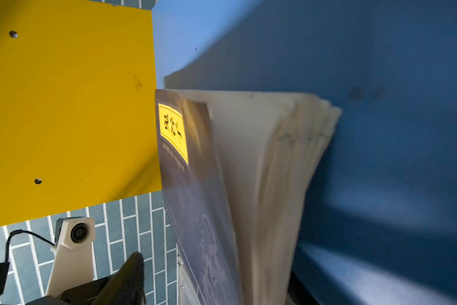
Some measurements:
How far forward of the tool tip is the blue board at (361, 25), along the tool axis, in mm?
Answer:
6
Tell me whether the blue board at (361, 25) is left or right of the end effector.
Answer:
right
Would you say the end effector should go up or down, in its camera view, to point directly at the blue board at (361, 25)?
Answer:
up
